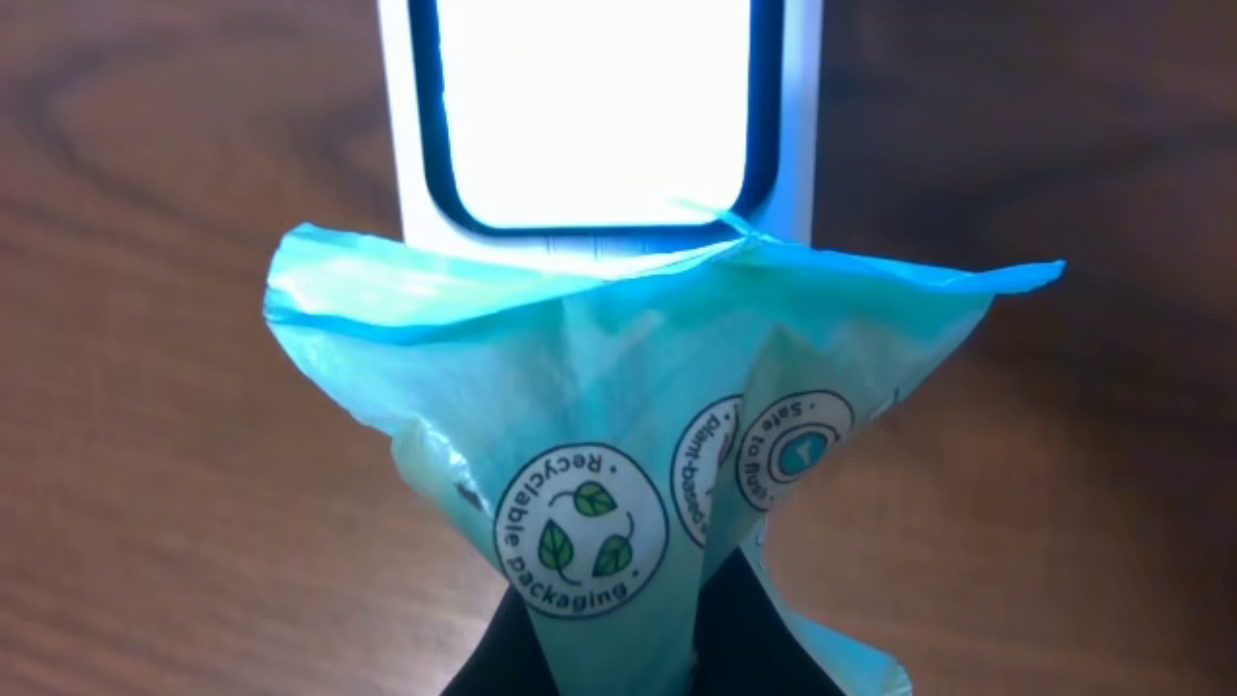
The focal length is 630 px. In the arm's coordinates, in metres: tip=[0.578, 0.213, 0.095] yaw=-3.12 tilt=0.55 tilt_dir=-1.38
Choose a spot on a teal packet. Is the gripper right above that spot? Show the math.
Teal packet: at (611, 403)
Where the gripper would land: (645, 496)
Gap right in the picture ≈ 0.005 m (measured parallel to the ground, though from here the point appears left of the landing spot)
Gap up in the picture ≈ 0.025 m
Picture right, in the arm's axes = (cos(yaw), sin(yaw)) = (cos(-3.12), sin(-3.12)) = (-1.000, -0.022)
Picture up, in the arm's axes = (-sin(yaw), cos(yaw)) = (0.022, -1.000)
Move = gap right * picture right + gap up * picture up = 0.005 * (-1.000, -0.022) + 0.025 * (0.022, -1.000) = (-0.004, -0.025) m
Goal = tip + move = (0.578, 0.213) + (-0.004, -0.025) = (0.574, 0.188) m
Length of the move = sqrt((-0.004)^2 + (-0.025)^2) = 0.025 m
Lined up (within 0.02 m)? 0.025 >= 0.02, so no
